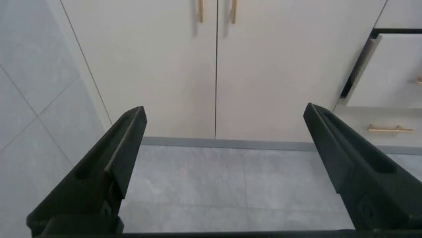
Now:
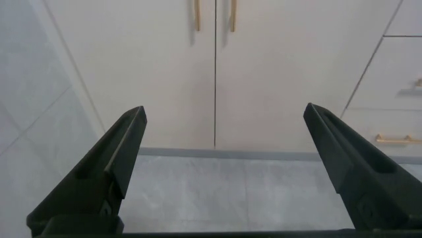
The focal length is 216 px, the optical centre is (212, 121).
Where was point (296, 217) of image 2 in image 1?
[292, 203]
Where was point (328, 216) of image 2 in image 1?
[322, 202]
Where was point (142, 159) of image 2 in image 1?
[145, 149]
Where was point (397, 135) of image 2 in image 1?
[389, 125]
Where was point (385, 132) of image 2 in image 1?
[377, 122]
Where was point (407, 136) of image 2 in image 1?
[398, 125]
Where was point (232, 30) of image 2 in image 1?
[233, 22]
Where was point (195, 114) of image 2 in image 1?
[197, 103]
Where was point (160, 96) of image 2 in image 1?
[164, 85]
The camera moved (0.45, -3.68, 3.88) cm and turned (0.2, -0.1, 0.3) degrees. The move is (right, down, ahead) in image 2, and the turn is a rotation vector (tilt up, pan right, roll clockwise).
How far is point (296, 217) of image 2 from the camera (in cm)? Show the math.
Same point in image 1: (292, 203)
Lens distortion: small
With the camera's turn undone = (292, 203) rotated by (-0.2, 0.1, -0.3) degrees = (293, 203)
Disparity in y = 203 − 217 = -14 px
Pixels from centre = 203 − 121 = 82 px
Depth = (focal length × move down − pixels from centre × move ahead) ÷ disparity = (216 × (-3.68) − 82 × 3.88) ÷ (-14) = (-794.88 − 318.16) ÷ (-14) = -1113.04 ÷ (-14) = 79.5 cm
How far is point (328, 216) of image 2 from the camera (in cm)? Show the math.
Same point in image 1: (322, 202)
Lens distortion: small
With the camera's turn undone = (322, 202) rotated by (-0.2, 0.1, -0.3) degrees = (323, 202)
Disparity in y = 202 − 216 = -14 px
Pixels from centre = 202 − 121 = 81 px
Depth = (focal length × move down − pixels from centre × move ahead) ÷ disparity = (216 × (-3.68) − 81 × 3.88) ÷ (-14) = (-794.88 − 314.28) ÷ (-14) = -1109.16 ÷ (-14) = 79.2 cm
